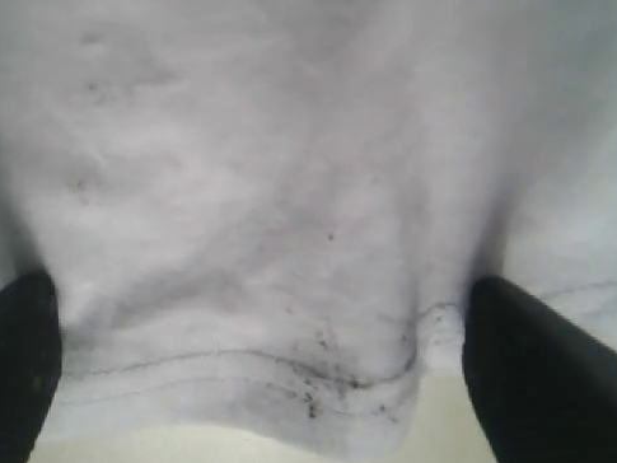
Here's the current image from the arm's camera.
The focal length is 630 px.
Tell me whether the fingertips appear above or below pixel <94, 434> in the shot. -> above
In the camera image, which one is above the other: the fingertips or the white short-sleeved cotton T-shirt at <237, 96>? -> the white short-sleeved cotton T-shirt at <237, 96>
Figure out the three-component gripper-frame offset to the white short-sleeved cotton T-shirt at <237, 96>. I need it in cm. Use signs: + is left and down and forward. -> (+0.5, -4.7, -0.4)
